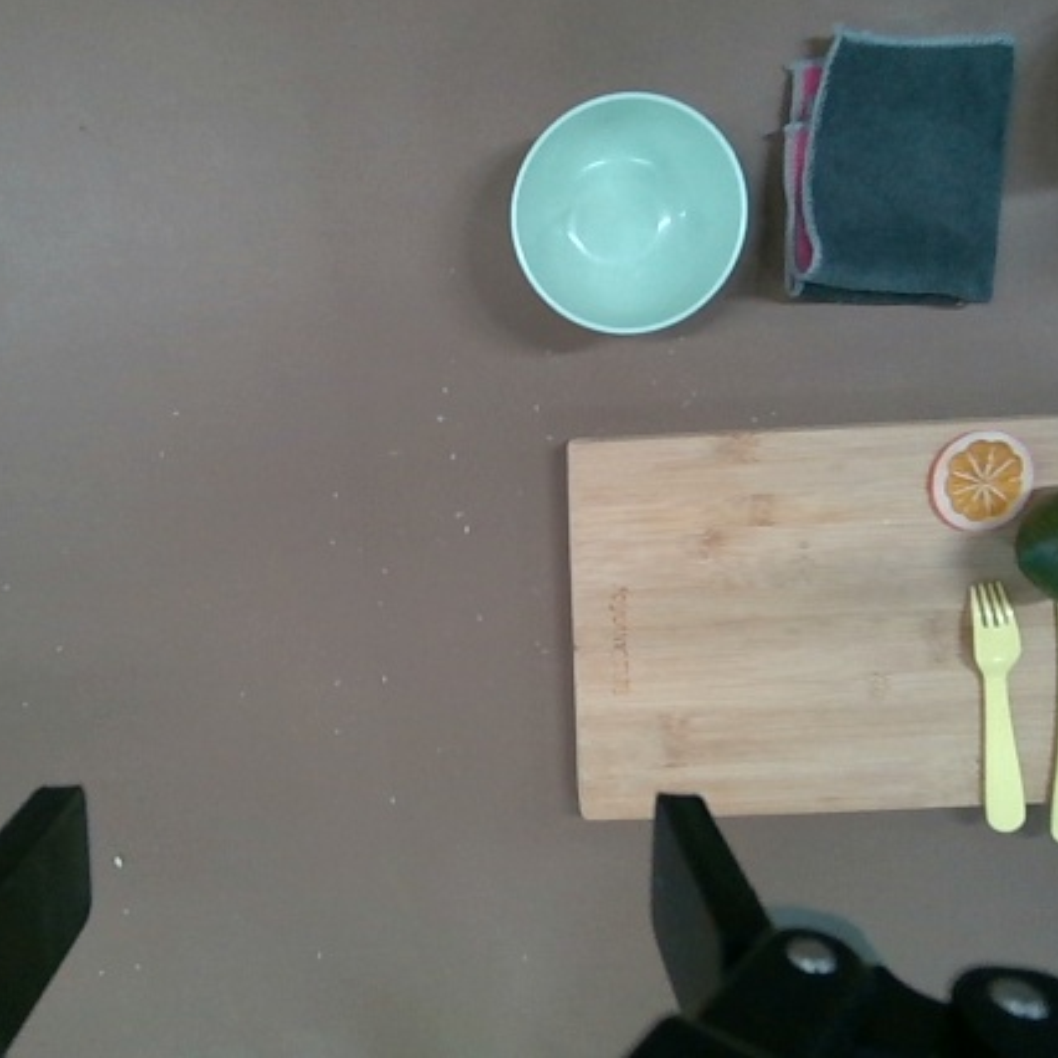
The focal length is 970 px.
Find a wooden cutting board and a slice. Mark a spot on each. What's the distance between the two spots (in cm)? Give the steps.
Wooden cutting board: at (771, 579), depth ≈ 56.2 cm
Slice: at (979, 480), depth ≈ 54.2 cm
Gap in the image plane ≈ 12.7 cm
Depth gap = 56.2 - 54.2 = 2.0 cm
Total distance = √(gap in the image plane² + depth gap²) = √(12.7² + 2.0²) = 12.9 cm
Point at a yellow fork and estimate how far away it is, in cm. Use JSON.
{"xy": [997, 642], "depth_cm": 55.3}
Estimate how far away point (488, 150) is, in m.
0.539
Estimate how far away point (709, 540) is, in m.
0.559
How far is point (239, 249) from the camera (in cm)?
55.5
